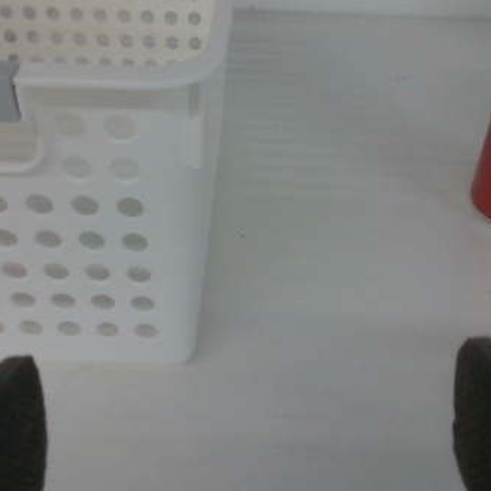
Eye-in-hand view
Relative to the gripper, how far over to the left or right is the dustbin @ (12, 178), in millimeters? Approximately 73 millimeters to the left.
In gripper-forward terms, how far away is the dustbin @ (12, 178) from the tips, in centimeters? I'd say 10.1 centimeters.
